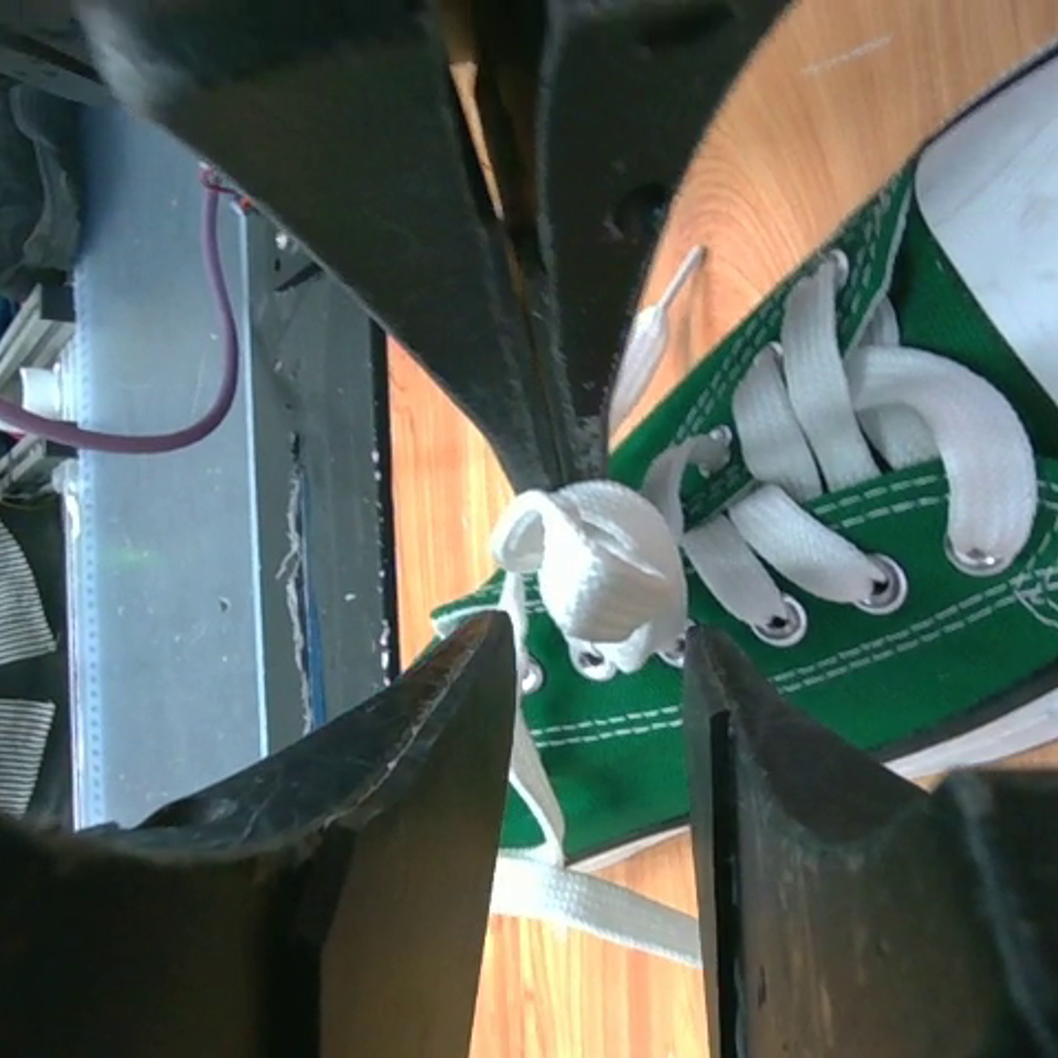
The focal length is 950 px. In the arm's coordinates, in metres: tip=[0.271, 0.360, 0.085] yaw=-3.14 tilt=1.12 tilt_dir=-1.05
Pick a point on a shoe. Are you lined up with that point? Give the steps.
Shoe: at (1054, 430)
Spot straight below the gripper: (623, 636)
Gap right in the picture ~ 0.060 m
Gap up in the picture ~ 0.030 m
Picture right, in the arm's axes = (cos(yaw), sin(yaw)) = (cos(-3.14), sin(-3.14)) = (-1.000, -0.002)
Picture up, in the arm's axes = (-sin(yaw), cos(yaw)) = (0.002, -1.000)
Move = gap right * picture right + gap up * picture up = 0.060 * (-1.000, -0.002) + 0.030 * (0.002, -1.000) = (-0.060, -0.030) m
New position = tip + move = (0.271, 0.360) + (-0.060, -0.030) = (0.211, 0.330) m
Distance to move = sqrt((-0.060)**2 + (-0.030)**2) = 0.067 m
Lined up (within 0.02 m)? 0.067 >= 0.02, so no
